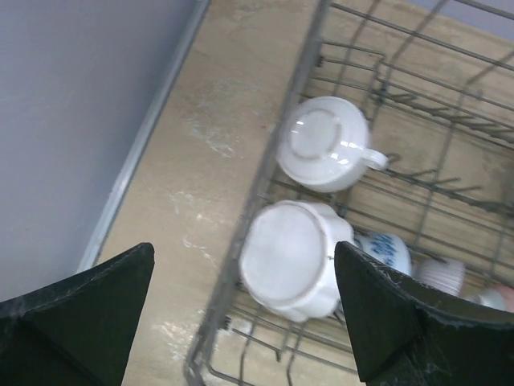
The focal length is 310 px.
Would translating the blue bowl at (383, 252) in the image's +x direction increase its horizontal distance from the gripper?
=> yep
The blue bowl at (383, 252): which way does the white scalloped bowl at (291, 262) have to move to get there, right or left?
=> right
